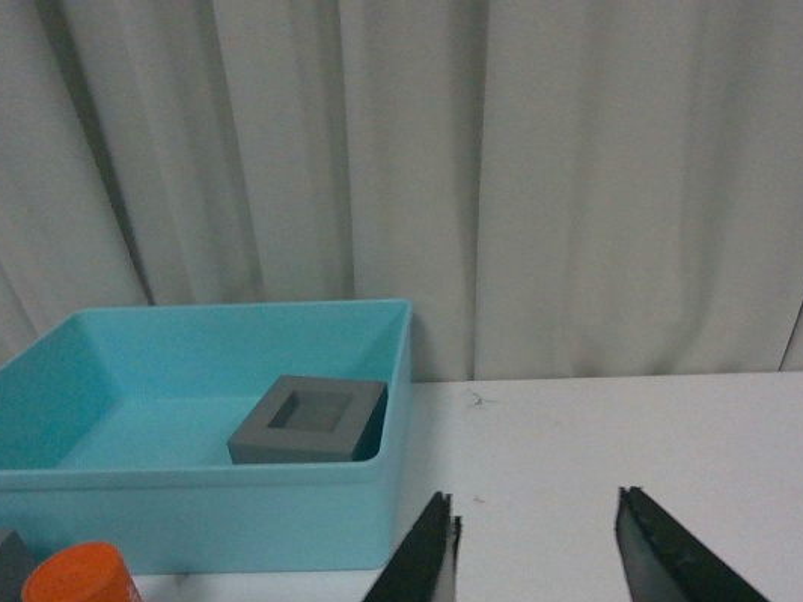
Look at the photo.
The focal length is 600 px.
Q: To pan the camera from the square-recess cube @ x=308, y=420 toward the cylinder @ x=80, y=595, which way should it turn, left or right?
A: left
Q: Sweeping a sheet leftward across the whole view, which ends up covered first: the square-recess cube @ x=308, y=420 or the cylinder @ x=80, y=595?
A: the square-recess cube
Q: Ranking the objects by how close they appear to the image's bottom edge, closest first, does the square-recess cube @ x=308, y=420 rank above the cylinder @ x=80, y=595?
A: no
